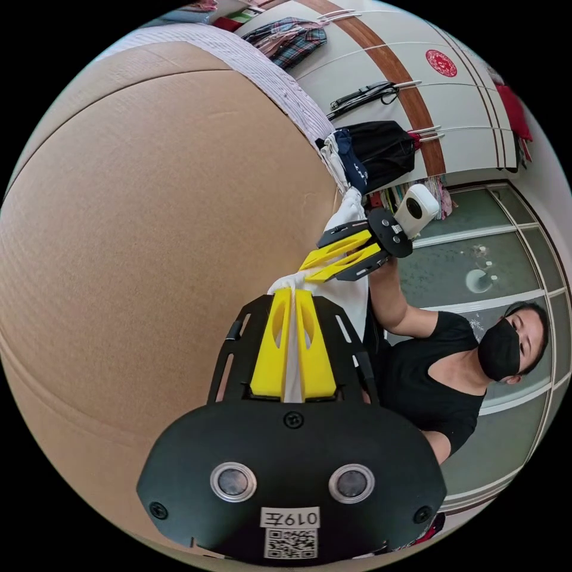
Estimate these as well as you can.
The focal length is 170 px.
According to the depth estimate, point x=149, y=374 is 0.122 meters from the camera.
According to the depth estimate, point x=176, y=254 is 0.160 meters from the camera.
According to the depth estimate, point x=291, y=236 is 0.293 meters from the camera.
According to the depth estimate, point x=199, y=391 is 0.157 meters from the camera.
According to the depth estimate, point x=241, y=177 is 0.229 meters from the camera.
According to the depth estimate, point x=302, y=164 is 0.366 meters from the camera.
